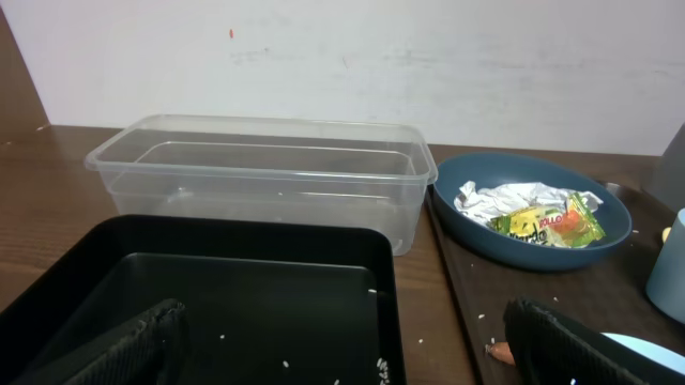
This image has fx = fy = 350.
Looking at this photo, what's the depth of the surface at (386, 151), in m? 0.418 metres
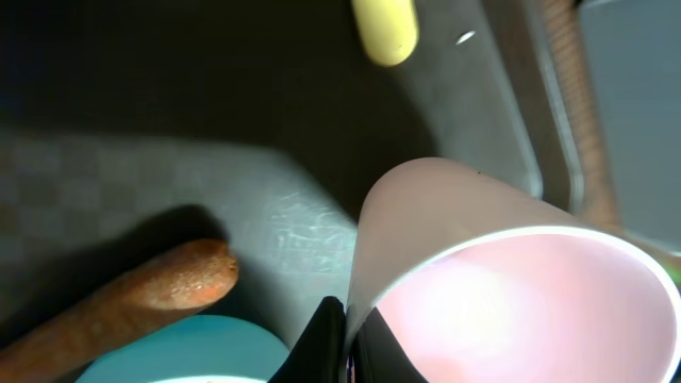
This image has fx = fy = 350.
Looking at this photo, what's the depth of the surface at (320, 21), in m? 0.127 metres
